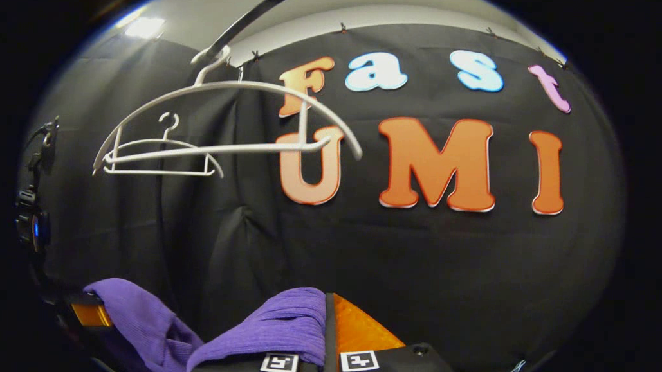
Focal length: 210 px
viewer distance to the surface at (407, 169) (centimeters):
65.4
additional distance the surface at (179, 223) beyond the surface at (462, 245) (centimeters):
15.7
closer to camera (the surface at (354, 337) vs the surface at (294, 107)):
surface at (354, 337)
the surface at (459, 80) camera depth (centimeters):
58.2
